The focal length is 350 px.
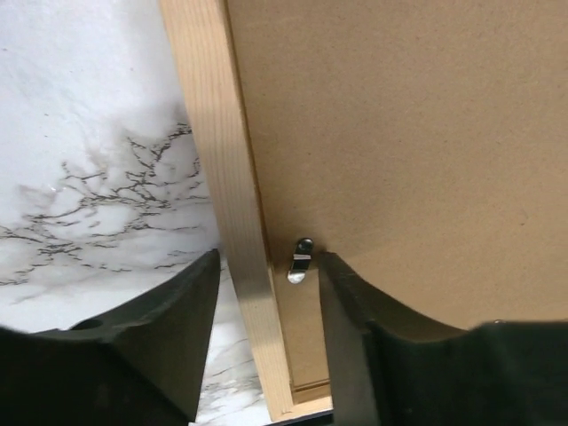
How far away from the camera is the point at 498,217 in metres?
0.16

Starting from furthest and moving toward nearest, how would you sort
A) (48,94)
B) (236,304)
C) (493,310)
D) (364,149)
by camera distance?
(493,310)
(236,304)
(364,149)
(48,94)

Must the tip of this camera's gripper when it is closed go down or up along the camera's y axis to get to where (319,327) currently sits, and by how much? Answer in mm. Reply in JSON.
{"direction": "down", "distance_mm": 40}

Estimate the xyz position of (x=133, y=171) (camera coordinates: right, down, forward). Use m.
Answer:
(-0.055, -0.016, 0.125)

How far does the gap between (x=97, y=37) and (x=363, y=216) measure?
0.373 ft

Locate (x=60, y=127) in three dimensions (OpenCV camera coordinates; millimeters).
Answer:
(-74, -29, 112)

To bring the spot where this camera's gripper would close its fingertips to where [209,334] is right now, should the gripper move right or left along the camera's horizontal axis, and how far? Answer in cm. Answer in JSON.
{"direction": "left", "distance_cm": 2.1}

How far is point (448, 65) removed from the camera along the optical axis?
12.2cm

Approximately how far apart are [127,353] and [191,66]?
0.08 meters

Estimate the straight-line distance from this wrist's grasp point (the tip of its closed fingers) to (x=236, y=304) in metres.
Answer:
0.04

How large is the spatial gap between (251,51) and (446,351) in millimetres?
100

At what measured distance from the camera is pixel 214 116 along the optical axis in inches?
4.20

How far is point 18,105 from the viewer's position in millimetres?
106

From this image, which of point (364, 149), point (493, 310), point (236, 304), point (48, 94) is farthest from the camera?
point (493, 310)

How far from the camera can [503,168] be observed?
150 millimetres

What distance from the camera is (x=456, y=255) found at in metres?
0.17

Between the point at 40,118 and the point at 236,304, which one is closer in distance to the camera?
the point at 40,118

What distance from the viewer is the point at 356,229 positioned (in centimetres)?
15.3

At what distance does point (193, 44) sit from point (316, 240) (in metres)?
0.09

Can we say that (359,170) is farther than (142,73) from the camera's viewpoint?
Yes

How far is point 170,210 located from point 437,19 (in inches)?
4.59

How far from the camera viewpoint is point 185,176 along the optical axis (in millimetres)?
130

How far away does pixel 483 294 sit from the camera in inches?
7.57

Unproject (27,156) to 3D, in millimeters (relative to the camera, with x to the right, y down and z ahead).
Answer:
(-87, -20, 115)

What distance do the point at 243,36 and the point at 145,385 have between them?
0.10 m

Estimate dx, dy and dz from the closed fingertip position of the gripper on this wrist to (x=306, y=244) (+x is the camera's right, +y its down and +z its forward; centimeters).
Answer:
(1.5, -0.7, 0.3)

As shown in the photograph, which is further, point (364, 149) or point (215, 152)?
point (364, 149)
